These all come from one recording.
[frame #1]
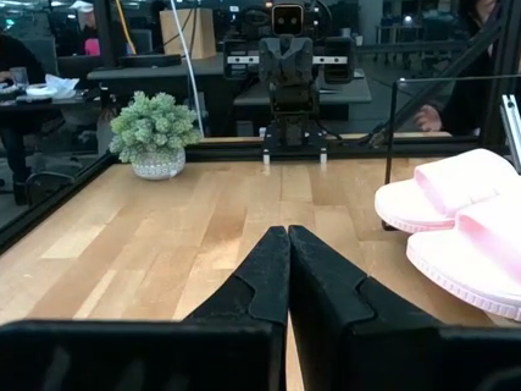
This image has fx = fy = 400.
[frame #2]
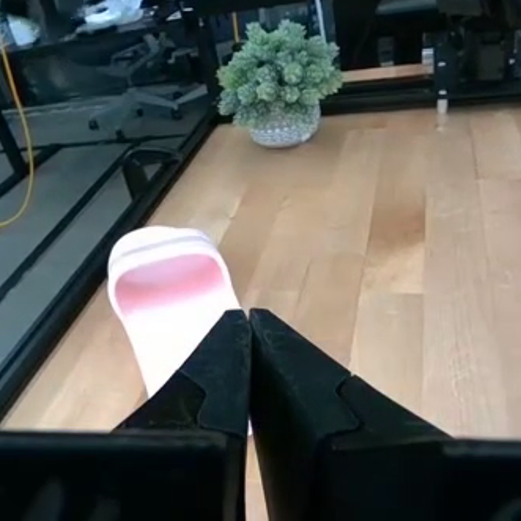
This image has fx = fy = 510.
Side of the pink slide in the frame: left.
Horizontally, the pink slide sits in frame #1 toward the right.
